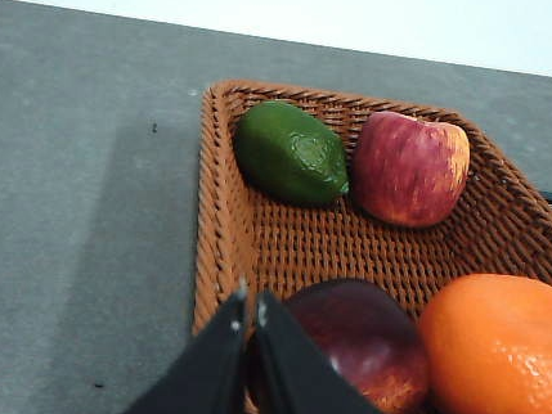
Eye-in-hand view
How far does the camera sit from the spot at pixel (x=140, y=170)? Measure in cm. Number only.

40.5

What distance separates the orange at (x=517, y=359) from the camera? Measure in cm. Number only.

22.3

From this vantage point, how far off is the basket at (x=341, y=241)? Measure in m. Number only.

0.362

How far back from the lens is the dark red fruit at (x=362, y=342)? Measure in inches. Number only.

8.4

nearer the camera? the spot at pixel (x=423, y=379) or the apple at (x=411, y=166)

spot at pixel (x=423, y=379)

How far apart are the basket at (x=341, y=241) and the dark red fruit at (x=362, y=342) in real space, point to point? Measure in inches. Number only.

6.0

